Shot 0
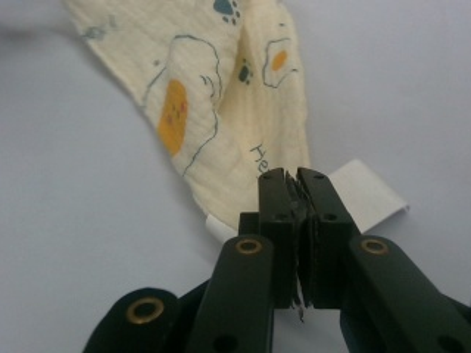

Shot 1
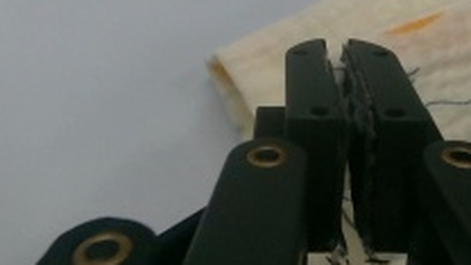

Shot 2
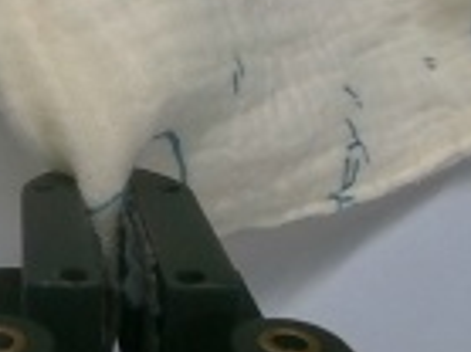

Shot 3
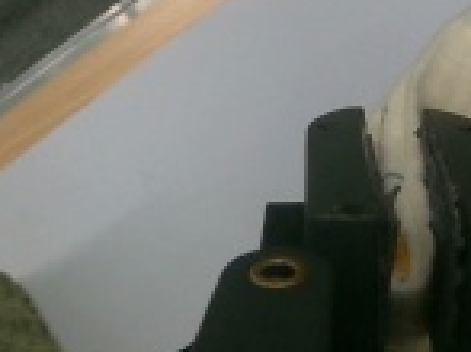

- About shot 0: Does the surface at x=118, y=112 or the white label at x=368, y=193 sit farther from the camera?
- Of the surface at x=118, y=112 and the white label at x=368, y=193, the camera is farther from the surface at x=118, y=112.
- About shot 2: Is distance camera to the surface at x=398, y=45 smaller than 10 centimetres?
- No.
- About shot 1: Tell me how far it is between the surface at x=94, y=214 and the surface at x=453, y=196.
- From the surface at x=94, y=214 to the surface at x=453, y=196 it is 12.7 centimetres.
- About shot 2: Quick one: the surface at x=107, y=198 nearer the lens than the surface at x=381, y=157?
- Yes.
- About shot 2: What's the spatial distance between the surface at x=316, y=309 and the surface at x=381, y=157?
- distance from the surface at x=316, y=309 to the surface at x=381, y=157 is roughly 4.1 centimetres
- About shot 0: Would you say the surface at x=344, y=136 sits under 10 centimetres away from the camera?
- No.
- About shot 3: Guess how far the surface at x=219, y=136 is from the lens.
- The range from the camera to the surface at x=219, y=136 is 31.4 centimetres.
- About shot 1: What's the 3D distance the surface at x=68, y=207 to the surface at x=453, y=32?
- The direct distance between the surface at x=68, y=207 and the surface at x=453, y=32 works out to 14.0 centimetres.
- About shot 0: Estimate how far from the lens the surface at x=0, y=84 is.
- The range from the camera to the surface at x=0, y=84 is 23.9 centimetres.
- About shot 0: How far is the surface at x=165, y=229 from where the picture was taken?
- The surface at x=165, y=229 is at a depth of 15.8 centimetres.
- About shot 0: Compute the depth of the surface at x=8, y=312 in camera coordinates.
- The depth of the surface at x=8, y=312 is 15.2 centimetres.
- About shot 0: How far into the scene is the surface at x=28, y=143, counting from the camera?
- Seen from the camera, the surface at x=28, y=143 lies at a depth of 20.4 centimetres.
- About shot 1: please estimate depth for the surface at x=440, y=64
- The distance from the camera to the surface at x=440, y=64 is 15.4 centimetres.
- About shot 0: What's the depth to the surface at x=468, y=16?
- The surface at x=468, y=16 lies at roughly 19.6 centimetres from the camera.
